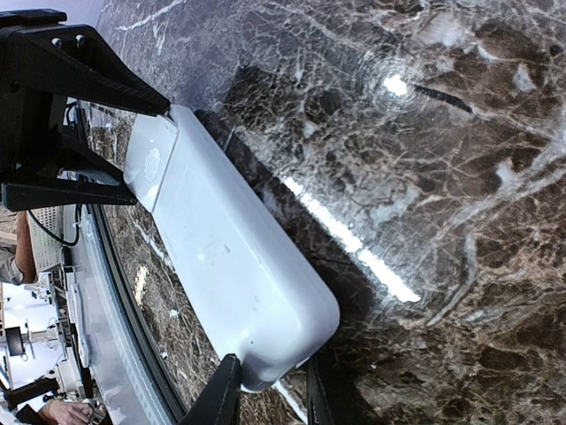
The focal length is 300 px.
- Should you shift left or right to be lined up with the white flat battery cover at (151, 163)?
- Left.
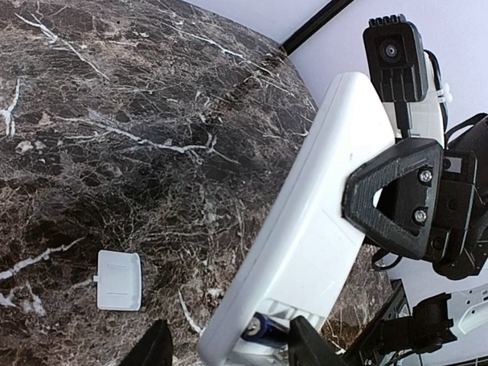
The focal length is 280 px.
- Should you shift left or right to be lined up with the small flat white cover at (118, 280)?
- Left.
